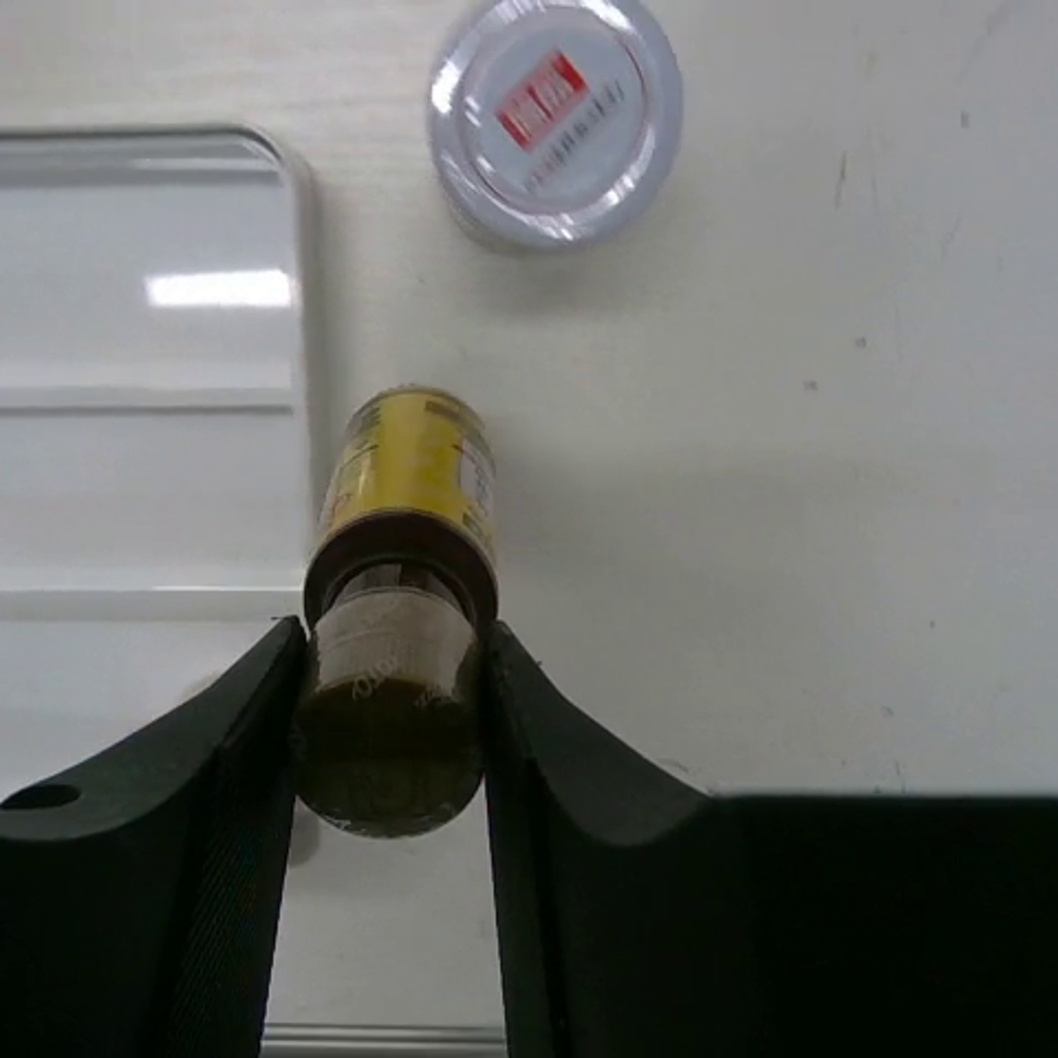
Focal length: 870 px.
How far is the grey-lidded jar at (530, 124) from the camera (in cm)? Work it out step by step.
Physical span ≈ 6.0 cm
Endpoints: (430, 124), (682, 124)
Span in pixels = 682 - 430 = 252 px
Depth = focal length · physical span / span in pixels = 870 · 6.0 / 252 = 20.7 cm
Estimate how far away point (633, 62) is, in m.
0.200
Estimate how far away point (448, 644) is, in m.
0.129
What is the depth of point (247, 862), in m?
0.101
